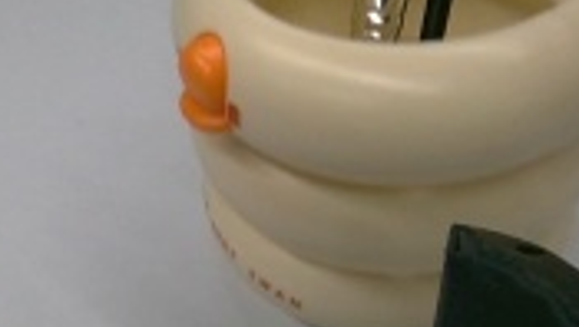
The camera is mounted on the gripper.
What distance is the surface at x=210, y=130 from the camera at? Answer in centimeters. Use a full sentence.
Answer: The distance from the camera to the surface at x=210, y=130 is 15.8 centimetres.
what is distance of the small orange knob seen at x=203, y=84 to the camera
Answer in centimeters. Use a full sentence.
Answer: From the lens, the small orange knob seen at x=203, y=84 is about 15.1 centimetres away.
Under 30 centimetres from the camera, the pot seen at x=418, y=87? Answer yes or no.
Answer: yes
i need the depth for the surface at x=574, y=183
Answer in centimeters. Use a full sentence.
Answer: The camera is separated from the surface at x=574, y=183 by 17.3 centimetres.
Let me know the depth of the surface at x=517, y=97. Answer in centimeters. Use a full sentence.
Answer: The surface at x=517, y=97 appears at a camera distance of 14.4 centimetres.
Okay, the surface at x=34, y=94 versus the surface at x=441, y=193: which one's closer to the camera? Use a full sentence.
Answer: From the camera's viewpoint, the closer of the surface at x=34, y=94 and the surface at x=441, y=193 is the surface at x=441, y=193.
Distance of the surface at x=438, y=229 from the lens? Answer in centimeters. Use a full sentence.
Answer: The surface at x=438, y=229 has a depth from the camera of 16.5 centimetres.
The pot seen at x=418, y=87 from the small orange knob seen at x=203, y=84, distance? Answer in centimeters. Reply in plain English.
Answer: Straight-line distance, the pot seen at x=418, y=87 to the small orange knob seen at x=203, y=84: 4.2 centimetres.
